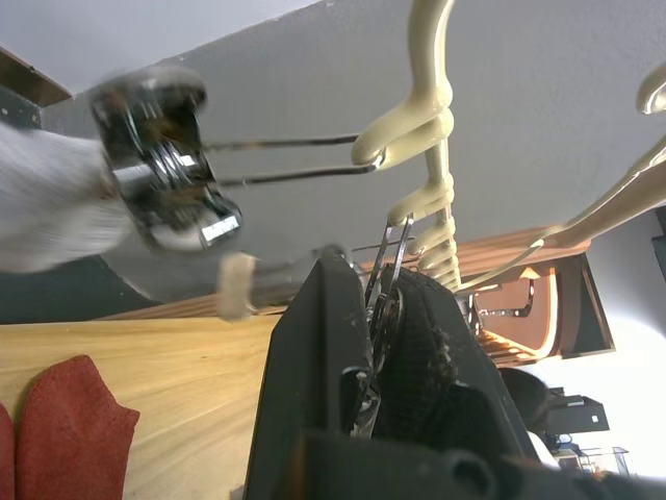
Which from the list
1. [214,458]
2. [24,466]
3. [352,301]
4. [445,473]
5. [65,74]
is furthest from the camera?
[65,74]

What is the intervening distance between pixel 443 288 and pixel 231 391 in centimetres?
37.5

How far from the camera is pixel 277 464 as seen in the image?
57mm

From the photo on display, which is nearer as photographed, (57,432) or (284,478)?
(284,478)

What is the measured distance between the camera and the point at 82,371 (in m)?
0.275

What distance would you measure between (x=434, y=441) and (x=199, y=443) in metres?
0.337

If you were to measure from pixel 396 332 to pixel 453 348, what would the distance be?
0.54 inches

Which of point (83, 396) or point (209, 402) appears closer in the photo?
point (83, 396)

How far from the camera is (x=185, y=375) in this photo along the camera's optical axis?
14.35 inches

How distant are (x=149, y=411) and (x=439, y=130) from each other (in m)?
0.311

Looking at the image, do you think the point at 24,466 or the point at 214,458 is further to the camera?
the point at 214,458

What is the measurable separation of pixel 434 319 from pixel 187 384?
0.340 meters

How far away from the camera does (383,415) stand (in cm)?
7.4

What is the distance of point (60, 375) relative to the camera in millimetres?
260

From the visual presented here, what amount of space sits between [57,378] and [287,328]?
0.851ft

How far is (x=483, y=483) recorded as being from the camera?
0.158 ft

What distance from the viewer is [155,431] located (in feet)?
1.023

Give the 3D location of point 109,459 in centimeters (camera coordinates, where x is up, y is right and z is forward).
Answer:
(-13.7, -14.8, 26.9)

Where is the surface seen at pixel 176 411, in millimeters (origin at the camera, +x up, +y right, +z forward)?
(-132, -130, 338)

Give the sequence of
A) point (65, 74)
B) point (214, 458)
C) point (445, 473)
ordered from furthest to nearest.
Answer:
point (65, 74)
point (214, 458)
point (445, 473)

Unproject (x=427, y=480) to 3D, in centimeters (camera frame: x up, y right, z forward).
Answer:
(-2.6, 1.0, 4.6)

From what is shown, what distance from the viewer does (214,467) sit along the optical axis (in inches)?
13.74

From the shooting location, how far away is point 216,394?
38.9 cm
